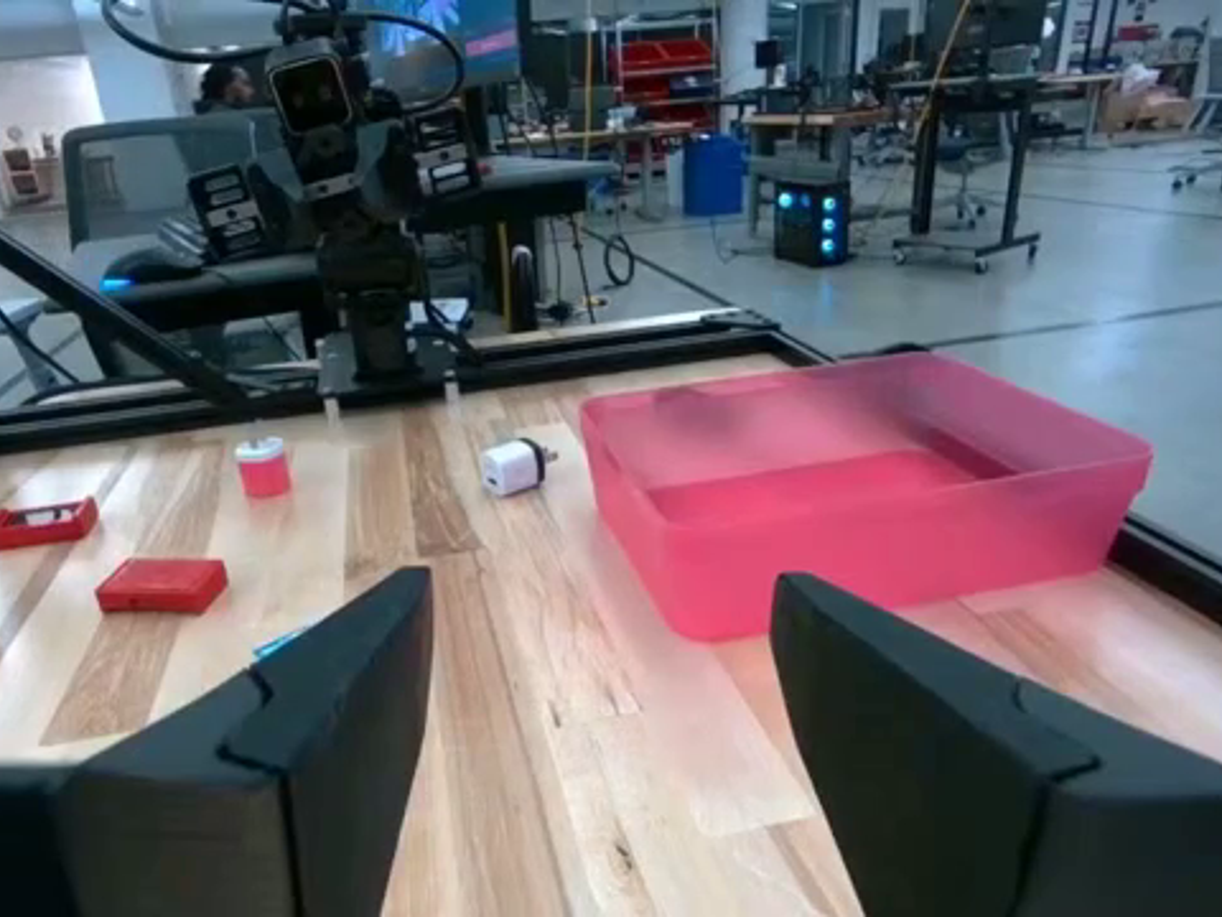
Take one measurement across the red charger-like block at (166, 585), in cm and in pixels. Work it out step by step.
True size ≈ 6.9 cm
Edge pixels: (98, 585), (225, 585)
Apparent size = 225 − 98 = 127 px
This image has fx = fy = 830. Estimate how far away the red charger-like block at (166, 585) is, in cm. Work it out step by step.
Depth = focal length × true size / apparent size = 830 × 6.9 / 127 = 45.1 cm
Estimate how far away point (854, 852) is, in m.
0.085
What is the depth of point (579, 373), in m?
0.789
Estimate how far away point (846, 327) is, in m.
3.817
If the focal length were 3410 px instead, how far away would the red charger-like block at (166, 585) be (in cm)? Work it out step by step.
Depth = focal length × true size / apparent size = 3410 × 6.9 / 127 = 185.3 cm
